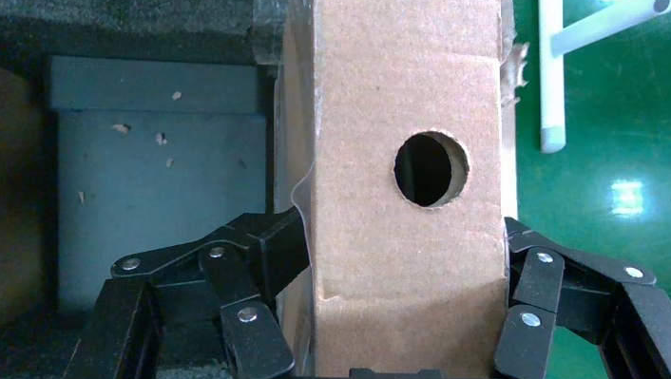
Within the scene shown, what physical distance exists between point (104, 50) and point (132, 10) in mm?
61

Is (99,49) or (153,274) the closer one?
(153,274)

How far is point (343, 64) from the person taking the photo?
0.347 feet

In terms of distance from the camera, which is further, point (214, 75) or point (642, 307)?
point (214, 75)

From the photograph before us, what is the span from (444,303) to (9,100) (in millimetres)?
364

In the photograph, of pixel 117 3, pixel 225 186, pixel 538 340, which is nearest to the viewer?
pixel 538 340

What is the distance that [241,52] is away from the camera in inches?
12.08

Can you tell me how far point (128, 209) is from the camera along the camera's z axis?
35.2 cm

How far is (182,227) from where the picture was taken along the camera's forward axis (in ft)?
1.18

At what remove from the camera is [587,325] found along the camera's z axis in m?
0.10

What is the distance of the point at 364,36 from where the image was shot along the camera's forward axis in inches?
4.18

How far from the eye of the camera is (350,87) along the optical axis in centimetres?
10.6

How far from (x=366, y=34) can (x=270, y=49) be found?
20.6 cm

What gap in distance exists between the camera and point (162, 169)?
0.35 metres

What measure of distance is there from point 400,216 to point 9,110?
349 mm

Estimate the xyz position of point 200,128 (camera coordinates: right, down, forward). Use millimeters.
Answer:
(-115, -52, 357)

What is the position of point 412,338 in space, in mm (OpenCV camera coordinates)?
(20, 38, 106)

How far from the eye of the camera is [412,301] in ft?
0.35

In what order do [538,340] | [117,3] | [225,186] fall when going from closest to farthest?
[538,340] < [117,3] < [225,186]

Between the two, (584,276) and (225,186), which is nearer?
(584,276)

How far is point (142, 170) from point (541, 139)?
3.318 ft

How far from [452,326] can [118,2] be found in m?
0.27

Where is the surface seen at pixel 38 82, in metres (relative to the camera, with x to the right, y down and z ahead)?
(-0.234, -0.085, 0.332)
